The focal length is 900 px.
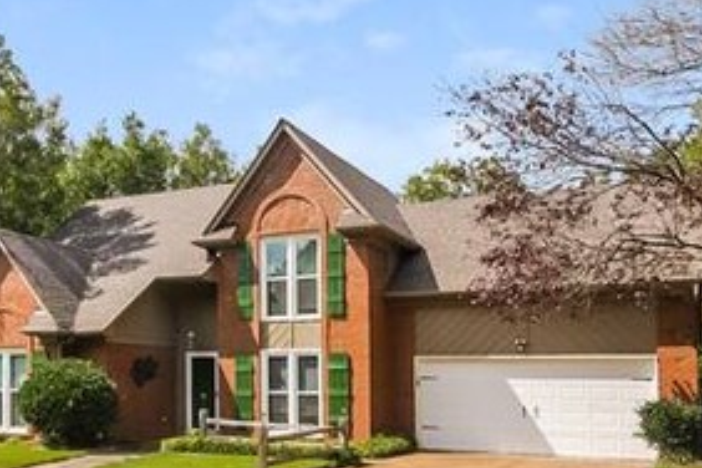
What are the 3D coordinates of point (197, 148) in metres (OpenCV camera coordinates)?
(-7.77, -4.27, 45.50)

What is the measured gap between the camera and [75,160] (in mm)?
39133

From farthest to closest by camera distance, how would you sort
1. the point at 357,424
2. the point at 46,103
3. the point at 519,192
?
the point at 46,103 → the point at 357,424 → the point at 519,192

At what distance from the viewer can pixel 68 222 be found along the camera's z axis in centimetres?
2898

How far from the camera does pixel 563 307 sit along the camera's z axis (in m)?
16.8

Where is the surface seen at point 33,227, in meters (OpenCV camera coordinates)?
(-11.85, -0.25, 32.84)

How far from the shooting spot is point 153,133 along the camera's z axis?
4216 centimetres

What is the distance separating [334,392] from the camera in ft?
69.5

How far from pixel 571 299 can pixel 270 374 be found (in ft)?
28.5

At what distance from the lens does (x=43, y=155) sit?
32332 millimetres

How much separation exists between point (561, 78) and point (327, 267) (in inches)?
313

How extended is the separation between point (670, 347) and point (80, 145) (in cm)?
2861

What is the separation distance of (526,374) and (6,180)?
19.9 meters

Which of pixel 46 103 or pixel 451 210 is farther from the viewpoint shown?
pixel 46 103

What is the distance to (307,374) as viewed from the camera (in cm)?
2184

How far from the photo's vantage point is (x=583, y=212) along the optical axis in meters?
16.3

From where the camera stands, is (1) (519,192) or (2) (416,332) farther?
(2) (416,332)

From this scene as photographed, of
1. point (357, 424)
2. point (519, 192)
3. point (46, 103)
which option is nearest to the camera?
point (519, 192)

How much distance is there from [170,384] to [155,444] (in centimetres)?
243

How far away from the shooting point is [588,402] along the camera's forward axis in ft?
65.9

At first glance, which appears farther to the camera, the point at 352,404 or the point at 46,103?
the point at 46,103

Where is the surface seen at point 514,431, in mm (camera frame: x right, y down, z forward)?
(3675, 4527, 20643)

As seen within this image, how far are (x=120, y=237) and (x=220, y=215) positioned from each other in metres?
5.61
